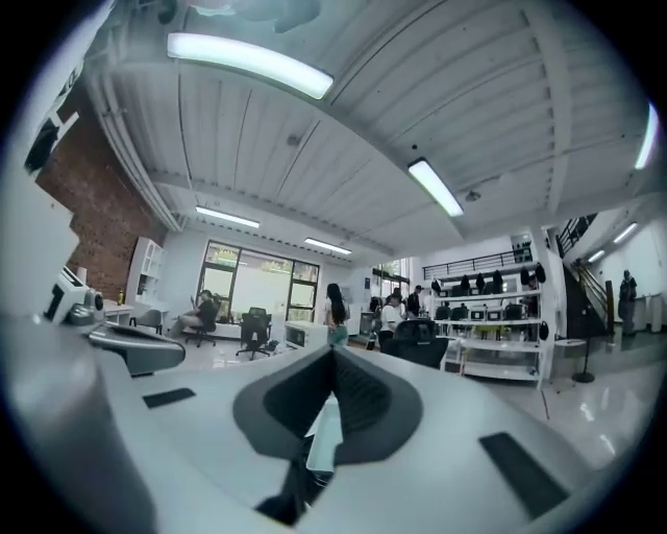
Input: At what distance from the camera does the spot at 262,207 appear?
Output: 2.61 meters
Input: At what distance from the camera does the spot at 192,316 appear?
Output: 2.57 meters
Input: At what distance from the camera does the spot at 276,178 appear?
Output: 2.09 meters
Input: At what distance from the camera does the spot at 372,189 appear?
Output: 2.19 meters
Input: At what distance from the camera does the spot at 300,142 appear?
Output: 1.50 meters
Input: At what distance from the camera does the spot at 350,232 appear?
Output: 3.63 meters
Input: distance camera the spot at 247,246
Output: 4.04 meters
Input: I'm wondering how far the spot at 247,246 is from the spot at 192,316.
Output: 2.26 meters
